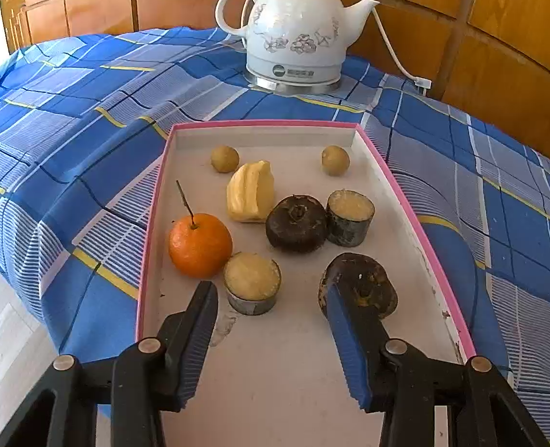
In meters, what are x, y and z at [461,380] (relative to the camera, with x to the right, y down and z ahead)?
(0.053, 0.046, 0.064)

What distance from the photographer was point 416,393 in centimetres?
5.8

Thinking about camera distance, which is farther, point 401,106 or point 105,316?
point 401,106

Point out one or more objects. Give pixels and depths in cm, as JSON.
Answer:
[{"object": "tray", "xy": [375, 159], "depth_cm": 25.2}]

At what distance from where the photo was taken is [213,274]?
0.600 ft

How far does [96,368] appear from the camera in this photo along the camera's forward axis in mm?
68

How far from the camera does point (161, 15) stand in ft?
1.87

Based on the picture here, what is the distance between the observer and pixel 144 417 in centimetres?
5.1

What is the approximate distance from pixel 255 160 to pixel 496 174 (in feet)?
1.08

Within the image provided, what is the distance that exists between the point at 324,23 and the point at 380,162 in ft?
0.71

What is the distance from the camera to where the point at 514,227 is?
0.870 feet

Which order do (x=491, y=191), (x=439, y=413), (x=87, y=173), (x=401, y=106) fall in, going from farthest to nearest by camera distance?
(x=401, y=106), (x=491, y=191), (x=87, y=173), (x=439, y=413)

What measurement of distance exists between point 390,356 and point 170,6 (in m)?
0.79

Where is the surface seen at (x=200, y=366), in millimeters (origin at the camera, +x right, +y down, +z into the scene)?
(-23, 46, 85)

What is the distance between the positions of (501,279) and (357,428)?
19.1 cm

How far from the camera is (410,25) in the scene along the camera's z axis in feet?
1.33

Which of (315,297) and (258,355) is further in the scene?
(315,297)

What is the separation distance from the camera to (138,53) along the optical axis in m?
0.49
